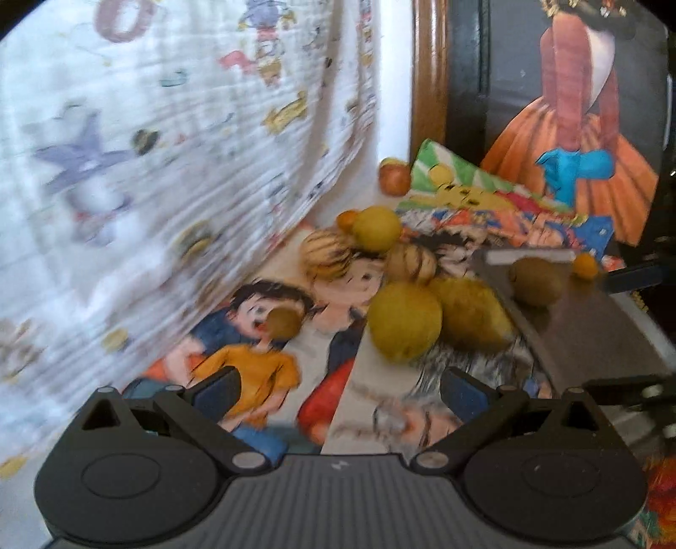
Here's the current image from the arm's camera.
Q: From the camera's point of view, does the small orange fruit seen at x=585, y=267 need to move closer or farther to get to the lemon seen at x=404, y=313?
A: Closer.
Q: In the photo, is the lemon seen at x=404, y=313 right or left of the small orange fruit seen at x=585, y=267?
A: Left.
Q: Estimate the width of the lemon seen at x=404, y=313: is it above 7 centimeters? Reply YES or NO.
A: NO.
